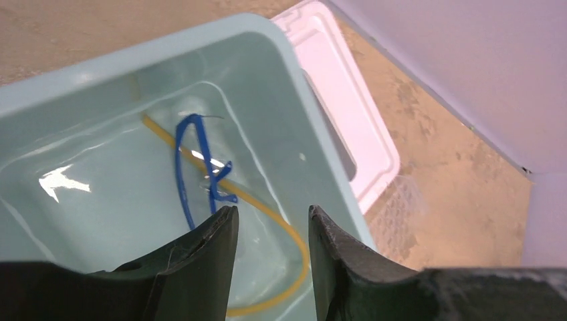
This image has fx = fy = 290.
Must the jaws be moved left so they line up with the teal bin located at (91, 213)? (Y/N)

Y

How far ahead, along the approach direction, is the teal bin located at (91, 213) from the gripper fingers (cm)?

5.4cm

